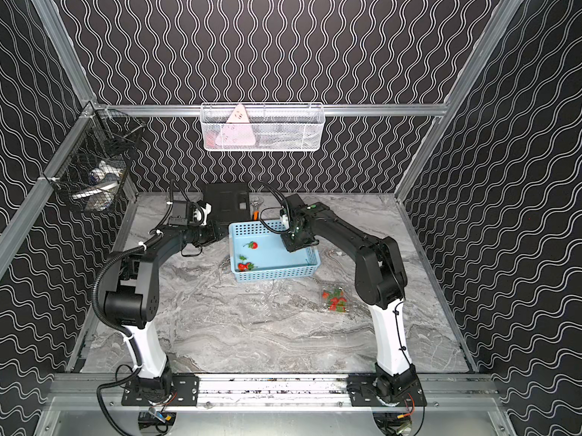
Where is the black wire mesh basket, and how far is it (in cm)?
(91, 176), 84.9 cm
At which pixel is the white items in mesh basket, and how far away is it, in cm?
(103, 180), 87.3 cm
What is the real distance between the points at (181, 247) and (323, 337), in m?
0.507
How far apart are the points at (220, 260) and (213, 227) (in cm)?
18.7
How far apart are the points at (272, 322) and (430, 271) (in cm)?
64.0
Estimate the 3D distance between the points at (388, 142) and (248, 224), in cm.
62.4
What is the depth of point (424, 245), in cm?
110.3
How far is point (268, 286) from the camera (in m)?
0.954
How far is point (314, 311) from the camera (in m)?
0.900
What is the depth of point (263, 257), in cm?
101.5
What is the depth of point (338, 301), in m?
0.900
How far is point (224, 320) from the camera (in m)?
0.884
